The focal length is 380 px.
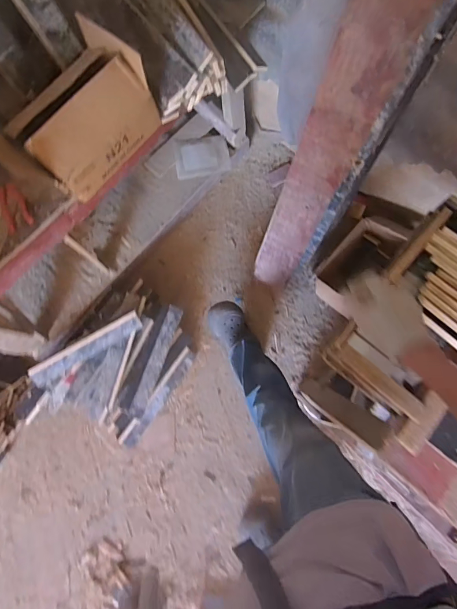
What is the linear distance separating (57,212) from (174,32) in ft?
1.711

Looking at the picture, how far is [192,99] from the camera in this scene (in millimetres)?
901

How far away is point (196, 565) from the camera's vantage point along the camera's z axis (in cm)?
137.0

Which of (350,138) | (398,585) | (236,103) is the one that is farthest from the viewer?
(236,103)

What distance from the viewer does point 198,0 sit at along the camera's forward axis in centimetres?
100.8

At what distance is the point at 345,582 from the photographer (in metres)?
0.446

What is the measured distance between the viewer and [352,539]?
484mm

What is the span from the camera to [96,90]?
75.6 cm

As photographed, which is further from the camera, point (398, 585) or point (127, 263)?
point (127, 263)

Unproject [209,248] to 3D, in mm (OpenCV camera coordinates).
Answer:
(-77, -236, 1550)

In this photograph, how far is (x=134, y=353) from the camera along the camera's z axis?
1.363 meters

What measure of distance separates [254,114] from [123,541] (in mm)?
1605

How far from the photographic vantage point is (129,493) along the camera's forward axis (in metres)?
1.409

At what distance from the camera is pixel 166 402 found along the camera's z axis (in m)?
1.440

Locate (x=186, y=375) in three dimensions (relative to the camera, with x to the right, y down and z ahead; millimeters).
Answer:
(-152, 246, 1453)

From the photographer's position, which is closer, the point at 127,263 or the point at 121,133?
the point at 121,133

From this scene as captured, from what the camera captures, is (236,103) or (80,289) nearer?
(236,103)

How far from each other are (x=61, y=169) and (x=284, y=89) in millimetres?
696

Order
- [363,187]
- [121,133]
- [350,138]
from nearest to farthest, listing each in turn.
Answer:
[350,138] → [121,133] → [363,187]

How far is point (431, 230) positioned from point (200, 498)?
1.128 metres

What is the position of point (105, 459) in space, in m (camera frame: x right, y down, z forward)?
(-0.418, 0.515, 1.418)

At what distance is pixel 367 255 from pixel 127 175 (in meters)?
0.976

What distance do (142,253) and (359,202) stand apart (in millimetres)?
854
